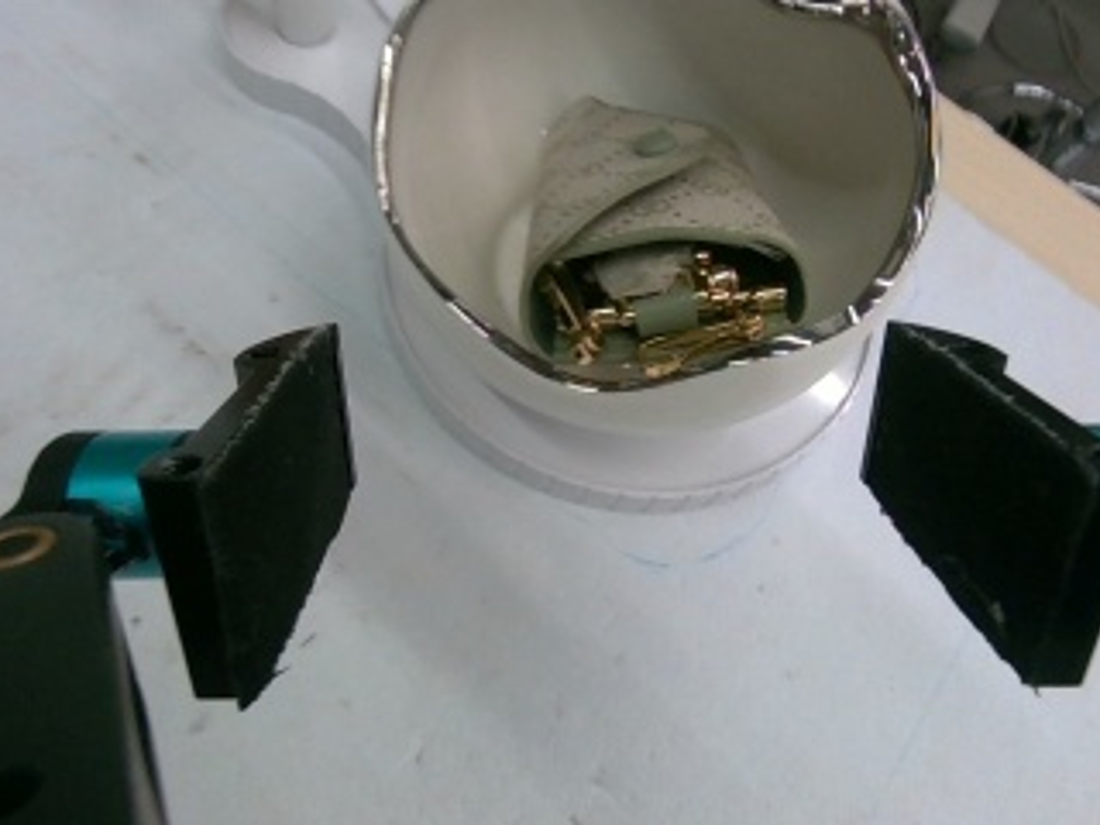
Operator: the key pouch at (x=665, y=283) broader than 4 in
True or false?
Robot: False.
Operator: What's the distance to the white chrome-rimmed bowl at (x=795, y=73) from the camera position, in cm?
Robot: I'd estimate 18.0 cm.
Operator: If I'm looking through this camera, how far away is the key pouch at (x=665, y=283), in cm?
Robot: It's 15.3 cm away.
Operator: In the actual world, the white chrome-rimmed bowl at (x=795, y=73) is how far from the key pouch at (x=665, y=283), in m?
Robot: 0.071 m
